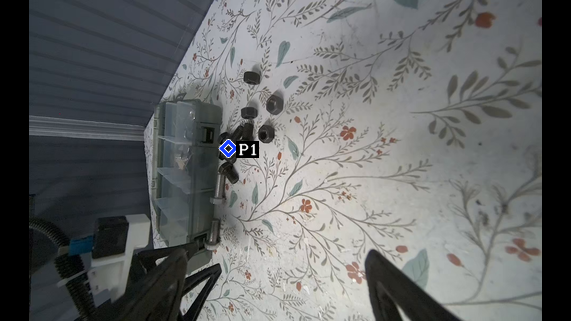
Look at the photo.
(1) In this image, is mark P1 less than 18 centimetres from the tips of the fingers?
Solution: no
